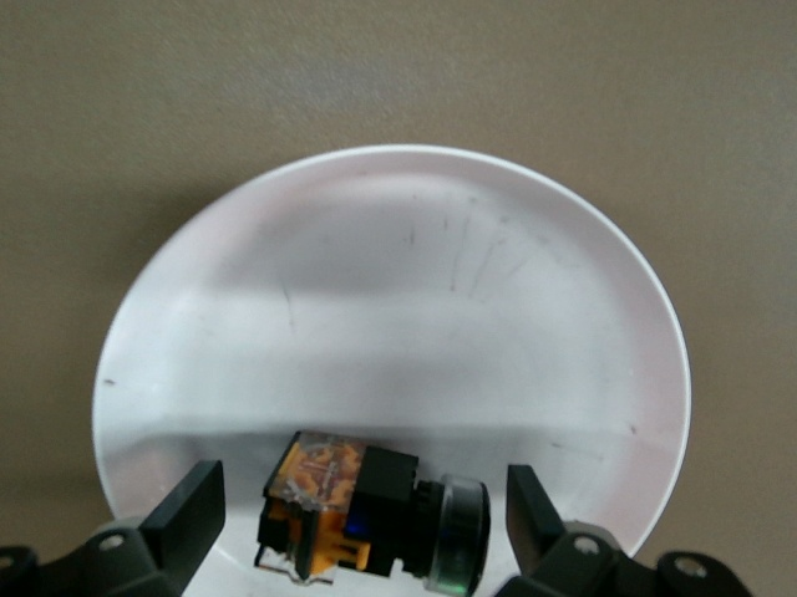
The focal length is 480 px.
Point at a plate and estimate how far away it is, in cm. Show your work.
Pixel: (432, 304)
Endpoints: (99, 371), (688, 371)
Size in pixels = 688 - 99 = 589 px
True size ~ 17.6 cm
Distance from the camera = focal length * true size / size in pixels = 480 * 17.6 / 589 = 14.3 cm
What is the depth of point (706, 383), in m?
0.17
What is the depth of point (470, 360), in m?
0.16
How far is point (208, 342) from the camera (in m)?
0.15
